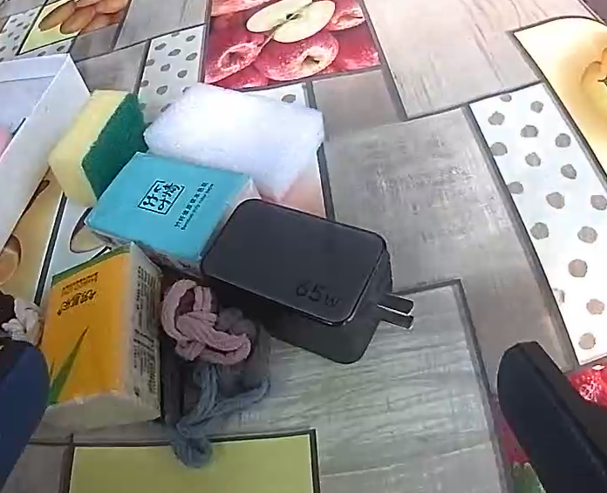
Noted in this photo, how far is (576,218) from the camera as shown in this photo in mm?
224

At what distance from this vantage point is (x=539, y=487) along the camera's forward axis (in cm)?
16.4

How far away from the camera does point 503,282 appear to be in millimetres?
218

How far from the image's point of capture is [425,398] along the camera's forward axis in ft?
0.649

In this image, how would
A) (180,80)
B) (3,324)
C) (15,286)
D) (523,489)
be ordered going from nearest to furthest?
1. (523,489)
2. (3,324)
3. (15,286)
4. (180,80)

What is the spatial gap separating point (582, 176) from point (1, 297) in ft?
0.973

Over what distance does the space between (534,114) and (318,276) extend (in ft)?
0.522

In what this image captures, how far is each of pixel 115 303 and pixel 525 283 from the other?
0.169m

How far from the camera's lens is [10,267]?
11.00 inches

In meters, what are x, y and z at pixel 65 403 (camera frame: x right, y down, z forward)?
(-0.091, 0.064, 0.190)

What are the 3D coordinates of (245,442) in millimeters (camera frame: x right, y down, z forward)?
(-22, 77, 200)

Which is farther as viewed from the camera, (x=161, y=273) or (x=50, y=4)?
(x=50, y=4)

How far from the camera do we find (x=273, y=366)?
0.219m

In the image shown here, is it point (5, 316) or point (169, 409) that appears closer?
point (169, 409)

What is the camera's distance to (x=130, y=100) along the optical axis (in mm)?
286

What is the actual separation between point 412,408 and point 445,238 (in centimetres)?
8.1

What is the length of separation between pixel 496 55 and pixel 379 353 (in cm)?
20.1

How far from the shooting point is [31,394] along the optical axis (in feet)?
0.315

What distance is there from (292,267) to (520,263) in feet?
0.328

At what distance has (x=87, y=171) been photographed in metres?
0.263

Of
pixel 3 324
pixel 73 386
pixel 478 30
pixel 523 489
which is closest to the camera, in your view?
pixel 523 489

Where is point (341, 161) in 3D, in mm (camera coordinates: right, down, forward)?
(20, -44, 281)

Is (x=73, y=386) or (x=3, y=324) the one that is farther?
(x=3, y=324)
